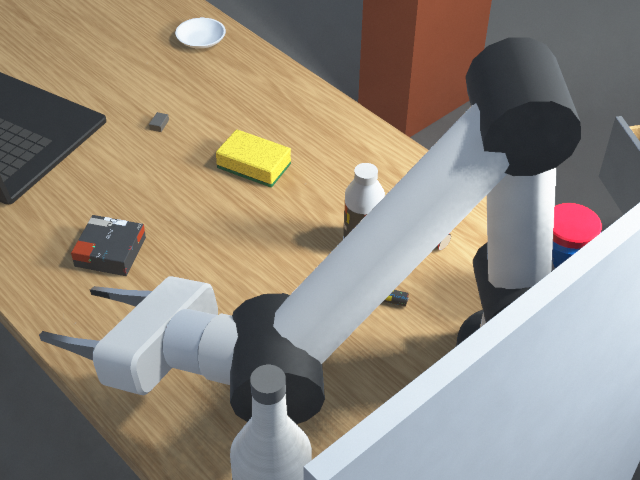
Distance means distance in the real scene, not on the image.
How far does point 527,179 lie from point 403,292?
0.356 m

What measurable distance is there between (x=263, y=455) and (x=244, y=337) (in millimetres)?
129

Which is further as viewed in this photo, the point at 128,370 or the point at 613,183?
the point at 613,183

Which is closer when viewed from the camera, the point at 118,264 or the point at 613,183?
the point at 118,264

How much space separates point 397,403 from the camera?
76.0cm

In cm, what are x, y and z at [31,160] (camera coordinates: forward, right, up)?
(147.7, -42.4, 11.7)

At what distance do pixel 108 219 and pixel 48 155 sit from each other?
0.617 ft

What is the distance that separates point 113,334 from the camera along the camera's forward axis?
1033mm

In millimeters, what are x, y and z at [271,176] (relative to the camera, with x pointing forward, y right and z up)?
(1444, -70, 91)

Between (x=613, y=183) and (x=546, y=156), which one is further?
(x=613, y=183)

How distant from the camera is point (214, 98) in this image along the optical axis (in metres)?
1.604

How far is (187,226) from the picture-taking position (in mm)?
1403

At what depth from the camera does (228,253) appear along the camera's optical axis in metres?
1.368

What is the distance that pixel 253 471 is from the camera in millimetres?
906

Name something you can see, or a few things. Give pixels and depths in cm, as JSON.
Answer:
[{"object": "bowl", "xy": [200, 32], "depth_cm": 172.4}, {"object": "block", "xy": [159, 122], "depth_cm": 154.0}]

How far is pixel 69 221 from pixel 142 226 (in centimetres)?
11.8

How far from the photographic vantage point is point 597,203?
258.3 cm

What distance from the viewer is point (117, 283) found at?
1.327 metres
